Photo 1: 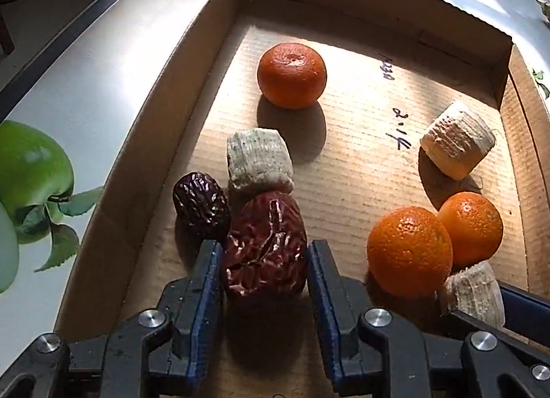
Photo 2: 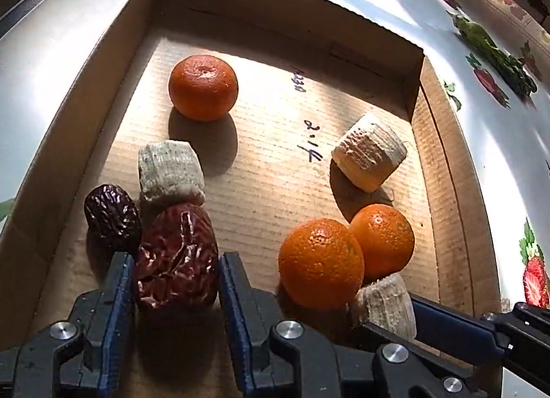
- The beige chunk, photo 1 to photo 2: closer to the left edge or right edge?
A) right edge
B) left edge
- B
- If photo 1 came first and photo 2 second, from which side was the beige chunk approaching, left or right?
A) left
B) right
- B
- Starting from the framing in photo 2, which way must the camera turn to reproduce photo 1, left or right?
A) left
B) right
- A
